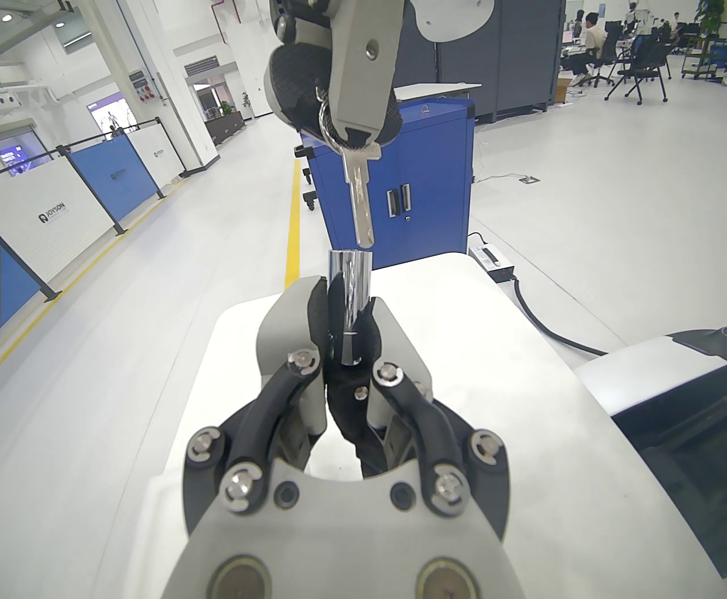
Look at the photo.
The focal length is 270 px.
(1) How far is the spot at (163, 138) from where the picture was taken in meters?
Solution: 4.9
(2) Which has the larger depth value, the spot at (205, 93) or the spot at (492, 213)?
Solution: spot at (205, 93)
(3) Is it the case that the spot at (517, 283) is closer to the camera than the spot at (127, 35)? Yes or no?
Solution: yes
(4) Length of the straight line joining the spot at (517, 283) and the spot at (260, 28) in meters?
Solution: 7.4
(5) Say whether the spot at (95, 295) sits closer to the lens than the spot at (260, 28) does. Yes or no?
Solution: yes
